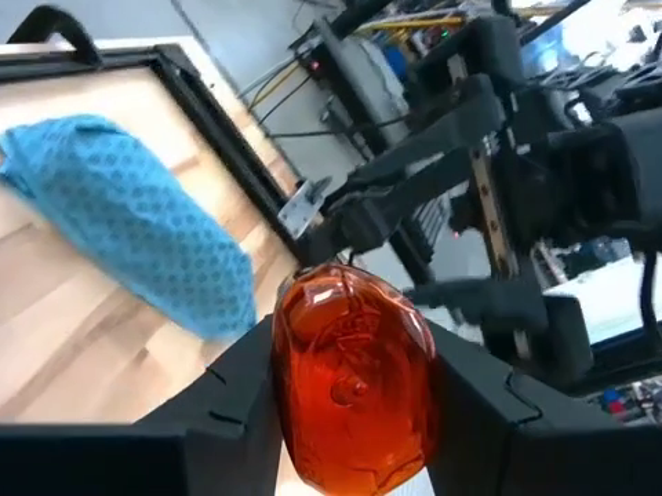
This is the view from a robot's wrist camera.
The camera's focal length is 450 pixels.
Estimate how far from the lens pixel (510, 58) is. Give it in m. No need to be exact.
0.23 metres
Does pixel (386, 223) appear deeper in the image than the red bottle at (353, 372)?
yes
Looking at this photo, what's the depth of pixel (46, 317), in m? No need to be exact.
0.34 metres
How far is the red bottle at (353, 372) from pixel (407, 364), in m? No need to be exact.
0.01 metres
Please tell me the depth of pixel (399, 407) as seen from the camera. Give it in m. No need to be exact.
0.08 metres
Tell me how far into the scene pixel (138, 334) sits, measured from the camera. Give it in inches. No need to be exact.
16 inches
